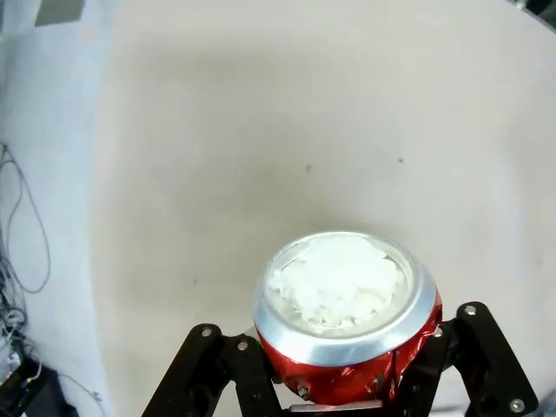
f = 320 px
### Between pixel [261, 312] and pixel [471, 261], which is at greater depth?
pixel [471, 261]

### How much distance separates the camera from pixel [490, 267] (cm)?
17.9 centimeters

### Out of pixel [519, 357] and pixel [518, 49], which is closer in?
pixel [518, 49]

### Tell me the distance from the viewpoint to pixel [259, 178]. (in cm)
16.7 centimeters

